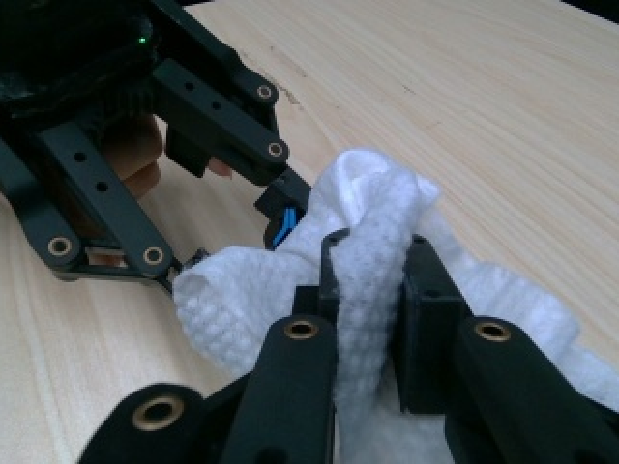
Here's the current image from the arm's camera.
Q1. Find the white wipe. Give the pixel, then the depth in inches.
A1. (366, 252), 3.1 in

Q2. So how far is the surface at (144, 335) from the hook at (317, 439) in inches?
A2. I can't see the hook here.

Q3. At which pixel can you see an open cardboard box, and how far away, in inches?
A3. I don't see an open cardboard box.

